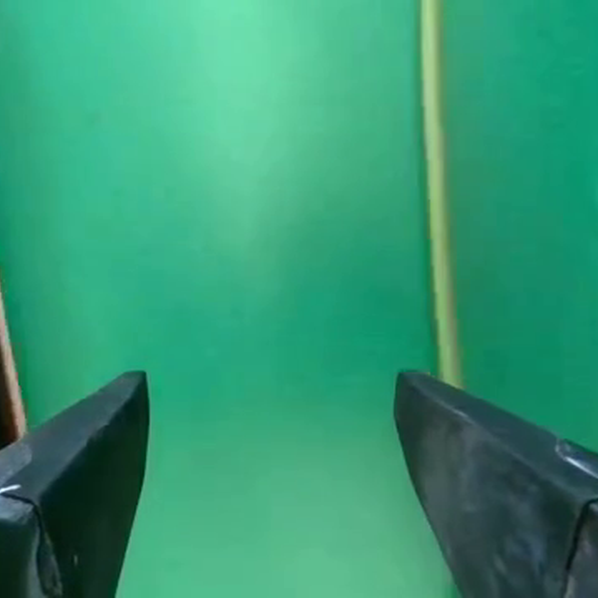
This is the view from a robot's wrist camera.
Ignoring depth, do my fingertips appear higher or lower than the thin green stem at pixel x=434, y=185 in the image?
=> Lower
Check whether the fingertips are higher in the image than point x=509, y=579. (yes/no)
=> Yes
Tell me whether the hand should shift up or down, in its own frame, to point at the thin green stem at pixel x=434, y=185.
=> Up
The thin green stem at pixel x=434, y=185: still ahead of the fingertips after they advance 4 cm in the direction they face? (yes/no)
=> No
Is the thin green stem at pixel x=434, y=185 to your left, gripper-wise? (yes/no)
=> No
